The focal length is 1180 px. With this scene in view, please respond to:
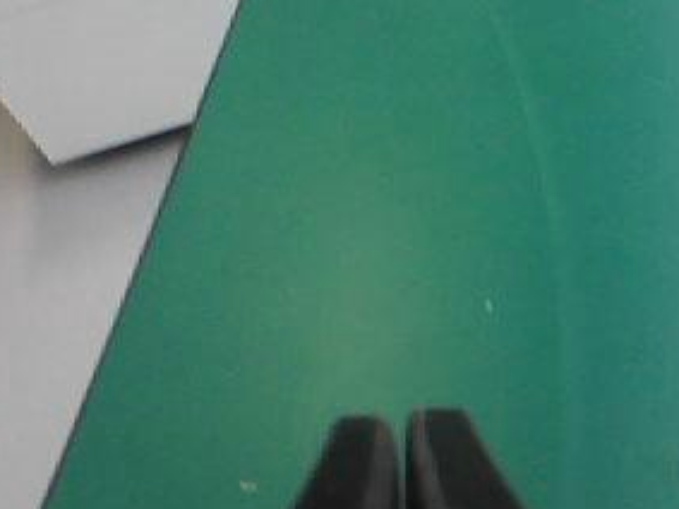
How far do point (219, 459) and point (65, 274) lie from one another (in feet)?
5.377

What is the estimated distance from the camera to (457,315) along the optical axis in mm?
433

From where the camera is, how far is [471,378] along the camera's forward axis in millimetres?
419

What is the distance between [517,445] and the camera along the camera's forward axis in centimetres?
40.1

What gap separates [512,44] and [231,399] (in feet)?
0.623

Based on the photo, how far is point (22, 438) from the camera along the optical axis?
1.849m

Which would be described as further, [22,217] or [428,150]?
[22,217]

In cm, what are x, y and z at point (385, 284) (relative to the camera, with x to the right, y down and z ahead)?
(1.7, 1.1, 44.8)

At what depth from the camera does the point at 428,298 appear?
1.443 feet

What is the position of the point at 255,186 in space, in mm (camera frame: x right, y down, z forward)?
(-35, -28, 489)

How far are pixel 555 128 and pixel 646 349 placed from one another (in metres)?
0.104

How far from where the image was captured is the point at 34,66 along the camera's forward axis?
1.972m

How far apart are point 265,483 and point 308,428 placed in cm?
2.4

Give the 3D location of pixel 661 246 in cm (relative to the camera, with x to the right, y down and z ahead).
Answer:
(11.7, -0.3, 42.8)

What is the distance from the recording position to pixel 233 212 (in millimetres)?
485

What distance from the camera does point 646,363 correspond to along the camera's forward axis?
1.327 ft

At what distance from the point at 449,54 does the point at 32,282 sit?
162.2 centimetres

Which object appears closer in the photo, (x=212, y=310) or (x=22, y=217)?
(x=212, y=310)

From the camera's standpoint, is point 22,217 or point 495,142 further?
point 22,217

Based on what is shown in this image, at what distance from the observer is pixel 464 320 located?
1.415 feet

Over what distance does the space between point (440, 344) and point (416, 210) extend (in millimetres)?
61
